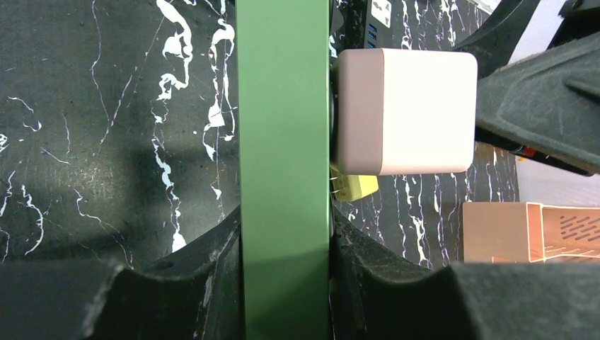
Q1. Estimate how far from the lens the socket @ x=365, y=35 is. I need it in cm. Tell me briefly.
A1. Measured from the camera, the socket @ x=365, y=35 is 33.0 centimeters away.

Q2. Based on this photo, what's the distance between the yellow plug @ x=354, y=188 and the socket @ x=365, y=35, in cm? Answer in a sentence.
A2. The straight-line distance between the yellow plug @ x=354, y=188 and the socket @ x=365, y=35 is 16.6 centimeters.

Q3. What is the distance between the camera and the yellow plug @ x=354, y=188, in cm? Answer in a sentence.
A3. The distance from the camera to the yellow plug @ x=354, y=188 comes out to 30.7 centimeters.

